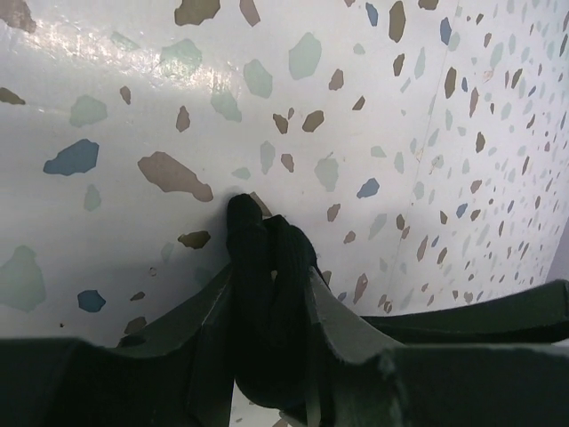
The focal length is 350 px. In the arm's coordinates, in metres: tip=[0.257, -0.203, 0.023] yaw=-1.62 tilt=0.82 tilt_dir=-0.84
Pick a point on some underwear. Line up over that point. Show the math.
Underwear: pixel (268, 294)
Going straight down, the gripper lands at: (250, 260)
Gap right in the image: about -0.014 m (measured parallel to the ground, though from here the point appears right of the landing spot)
Gap up in the image: about 0.003 m
Image right, in the arm's axes = (cos(yaw), sin(yaw)) = (cos(-1.62), sin(-1.62)) = (-0.049, -0.999)
Image up, in the arm's axes = (-sin(yaw), cos(yaw)) = (0.999, -0.049)
Move = gap right * image right + gap up * image up = -0.014 * (-0.049, -0.999) + 0.003 * (0.999, -0.049) = (0.004, 0.014) m
Goal = tip + move = (0.257, -0.203) + (0.004, 0.014) = (0.261, -0.189) m
Distance to move = sqrt(0.004^2 + 0.014^2) = 0.015 m
Lined up to begin with (within 0.02 m)? 0.015 < 0.02, so yes
